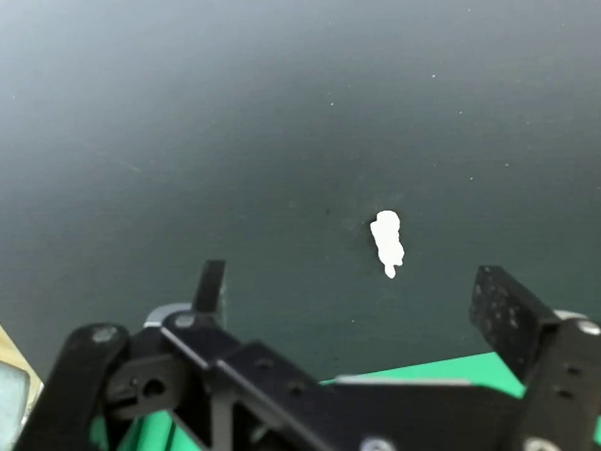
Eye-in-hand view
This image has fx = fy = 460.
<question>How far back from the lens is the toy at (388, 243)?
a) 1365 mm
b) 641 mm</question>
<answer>b)</answer>
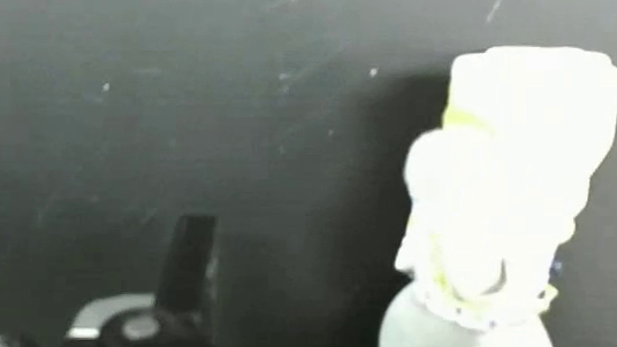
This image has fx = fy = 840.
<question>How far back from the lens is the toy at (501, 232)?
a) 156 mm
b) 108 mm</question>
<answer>a)</answer>
